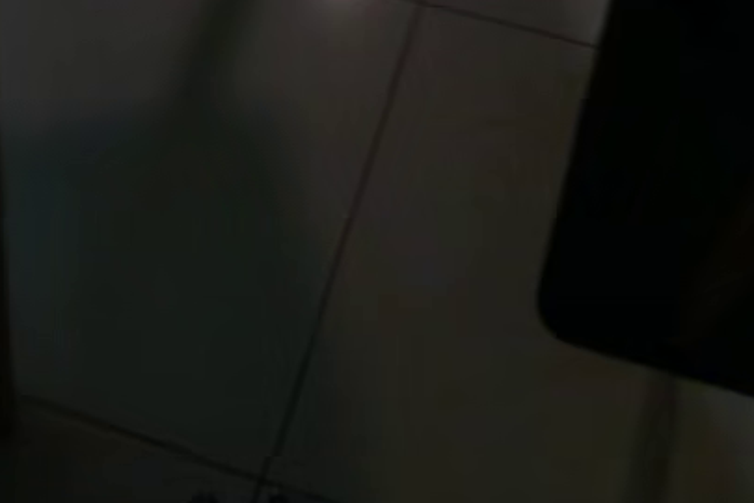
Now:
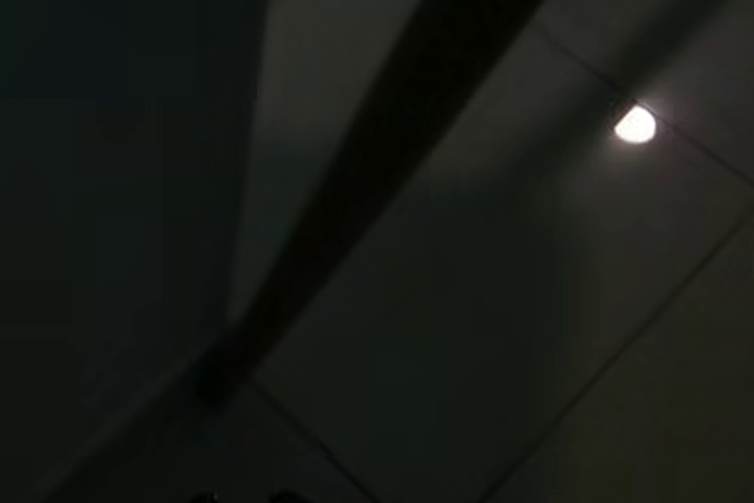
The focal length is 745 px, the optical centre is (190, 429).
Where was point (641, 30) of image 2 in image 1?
out of view
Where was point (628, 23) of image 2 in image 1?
out of view
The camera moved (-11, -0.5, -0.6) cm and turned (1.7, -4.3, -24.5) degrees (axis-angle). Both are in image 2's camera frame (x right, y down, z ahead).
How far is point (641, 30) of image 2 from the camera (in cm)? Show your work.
Same point in image 1: out of view, so can't triangulate
Estimated depth ≈ 89.7 cm
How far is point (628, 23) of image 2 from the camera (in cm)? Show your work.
Same point in image 1: out of view, so can't triangulate
Estimated depth ≈ 89.8 cm
